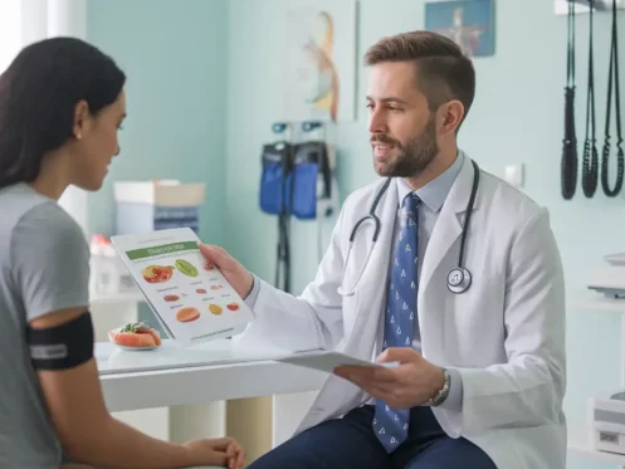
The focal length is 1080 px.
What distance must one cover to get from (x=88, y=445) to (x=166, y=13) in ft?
9.74

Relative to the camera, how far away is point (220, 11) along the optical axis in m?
4.35

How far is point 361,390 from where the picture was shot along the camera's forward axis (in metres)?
2.11

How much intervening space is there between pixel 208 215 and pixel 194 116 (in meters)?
0.40

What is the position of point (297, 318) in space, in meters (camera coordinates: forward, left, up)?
(2.23, 0.03, -0.17)

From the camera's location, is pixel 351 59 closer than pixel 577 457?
No

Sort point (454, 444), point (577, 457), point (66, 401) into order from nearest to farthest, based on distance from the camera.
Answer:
point (66, 401) → point (454, 444) → point (577, 457)

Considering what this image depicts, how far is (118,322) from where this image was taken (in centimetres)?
373

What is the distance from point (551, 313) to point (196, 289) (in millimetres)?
645

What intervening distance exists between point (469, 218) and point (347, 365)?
493 millimetres

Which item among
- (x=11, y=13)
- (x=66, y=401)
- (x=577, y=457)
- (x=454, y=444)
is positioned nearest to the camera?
(x=66, y=401)

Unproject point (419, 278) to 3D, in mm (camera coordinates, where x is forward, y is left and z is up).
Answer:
(2088, -206, -85)

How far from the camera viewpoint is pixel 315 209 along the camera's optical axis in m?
3.94

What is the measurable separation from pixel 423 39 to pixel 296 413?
87 cm

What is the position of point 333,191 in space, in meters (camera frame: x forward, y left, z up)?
(3.97, -0.08, 0.16)

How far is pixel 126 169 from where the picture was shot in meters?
4.09

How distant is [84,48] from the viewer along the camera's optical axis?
1.51 meters

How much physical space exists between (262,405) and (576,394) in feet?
3.52

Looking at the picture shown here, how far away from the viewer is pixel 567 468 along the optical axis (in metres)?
3.33

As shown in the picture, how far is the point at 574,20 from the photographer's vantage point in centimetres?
325

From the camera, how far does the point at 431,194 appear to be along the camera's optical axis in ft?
7.06

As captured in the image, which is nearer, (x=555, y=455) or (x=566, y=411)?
(x=555, y=455)

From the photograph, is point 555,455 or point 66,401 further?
point 555,455
